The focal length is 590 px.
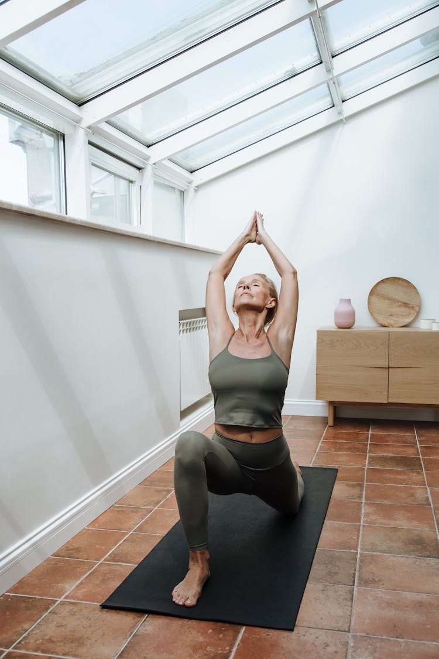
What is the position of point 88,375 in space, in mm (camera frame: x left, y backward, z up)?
(601, -2697, -209)

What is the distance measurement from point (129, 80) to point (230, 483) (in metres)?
2.15

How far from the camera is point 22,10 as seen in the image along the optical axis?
2207 mm

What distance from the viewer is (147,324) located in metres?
3.37

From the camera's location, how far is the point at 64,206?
321 cm

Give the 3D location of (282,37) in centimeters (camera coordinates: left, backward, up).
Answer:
(-37, -349, 173)

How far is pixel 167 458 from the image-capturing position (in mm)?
3654

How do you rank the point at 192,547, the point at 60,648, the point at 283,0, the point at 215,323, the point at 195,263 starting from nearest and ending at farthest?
the point at 60,648 < the point at 192,547 < the point at 215,323 < the point at 283,0 < the point at 195,263

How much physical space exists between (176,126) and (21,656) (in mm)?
3301

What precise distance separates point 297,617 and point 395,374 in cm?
276

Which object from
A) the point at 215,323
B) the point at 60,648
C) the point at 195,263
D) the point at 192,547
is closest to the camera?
the point at 60,648

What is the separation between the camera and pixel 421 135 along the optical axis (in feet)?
15.2

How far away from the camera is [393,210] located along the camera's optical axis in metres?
4.74

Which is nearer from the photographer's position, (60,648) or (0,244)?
(60,648)

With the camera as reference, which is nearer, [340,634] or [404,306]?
[340,634]

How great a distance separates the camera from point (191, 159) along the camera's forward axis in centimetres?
480

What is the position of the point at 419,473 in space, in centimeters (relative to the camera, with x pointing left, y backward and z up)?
(-113, -333, -81)

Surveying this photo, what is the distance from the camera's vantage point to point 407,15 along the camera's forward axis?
149 inches

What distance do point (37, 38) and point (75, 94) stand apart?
0.52 metres

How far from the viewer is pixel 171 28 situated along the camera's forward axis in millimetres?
2990

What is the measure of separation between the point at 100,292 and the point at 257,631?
1.65m

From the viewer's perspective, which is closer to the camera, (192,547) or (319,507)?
(192,547)

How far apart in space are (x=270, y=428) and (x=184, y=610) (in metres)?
0.73
